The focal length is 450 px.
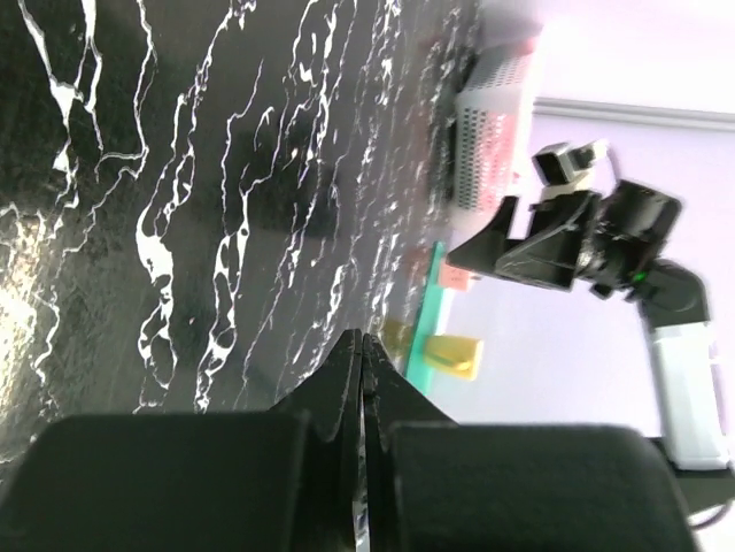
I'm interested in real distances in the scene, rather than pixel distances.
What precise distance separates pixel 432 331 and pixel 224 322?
70.5 cm

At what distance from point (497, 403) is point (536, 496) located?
3.279 ft

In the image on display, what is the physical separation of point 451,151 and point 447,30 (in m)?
0.217

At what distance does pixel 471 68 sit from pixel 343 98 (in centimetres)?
53.1

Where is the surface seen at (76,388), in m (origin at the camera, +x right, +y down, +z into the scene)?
(-0.112, 0.041, 0.170)

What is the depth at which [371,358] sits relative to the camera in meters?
0.115

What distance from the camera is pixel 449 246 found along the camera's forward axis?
3.068 feet

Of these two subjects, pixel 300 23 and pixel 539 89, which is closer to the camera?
pixel 300 23

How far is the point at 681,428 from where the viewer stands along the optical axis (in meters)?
0.510

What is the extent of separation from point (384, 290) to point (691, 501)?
0.423m

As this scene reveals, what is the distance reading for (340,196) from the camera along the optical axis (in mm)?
364

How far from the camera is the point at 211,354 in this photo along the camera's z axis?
0.247 metres

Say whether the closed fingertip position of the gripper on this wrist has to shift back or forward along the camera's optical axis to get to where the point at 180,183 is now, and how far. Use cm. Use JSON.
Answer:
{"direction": "forward", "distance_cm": 4.8}

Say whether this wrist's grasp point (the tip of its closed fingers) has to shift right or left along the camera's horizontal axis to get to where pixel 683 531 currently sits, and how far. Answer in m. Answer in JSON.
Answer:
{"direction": "right", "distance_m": 0.023}

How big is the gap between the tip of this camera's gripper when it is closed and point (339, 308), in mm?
268

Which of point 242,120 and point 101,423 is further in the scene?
point 242,120

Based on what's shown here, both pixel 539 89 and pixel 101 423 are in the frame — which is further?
pixel 539 89

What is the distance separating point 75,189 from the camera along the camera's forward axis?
0.499 feet

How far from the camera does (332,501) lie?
2.21 inches

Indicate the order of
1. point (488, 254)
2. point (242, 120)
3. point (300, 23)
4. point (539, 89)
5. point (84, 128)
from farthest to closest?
point (539, 89), point (488, 254), point (300, 23), point (242, 120), point (84, 128)

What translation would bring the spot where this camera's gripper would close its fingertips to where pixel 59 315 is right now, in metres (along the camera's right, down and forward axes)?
(-0.108, -0.007, 0.008)

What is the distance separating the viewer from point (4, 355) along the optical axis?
5.60 inches

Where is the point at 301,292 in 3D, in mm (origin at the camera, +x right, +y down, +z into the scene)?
(-51, 9, 335)

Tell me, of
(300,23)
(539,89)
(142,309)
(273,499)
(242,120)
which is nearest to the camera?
(273,499)

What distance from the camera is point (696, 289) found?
1.559 feet

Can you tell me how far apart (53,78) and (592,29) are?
2.727 feet

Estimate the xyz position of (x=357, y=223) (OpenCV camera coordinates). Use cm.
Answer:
(-1.1, -5.2, 41.4)
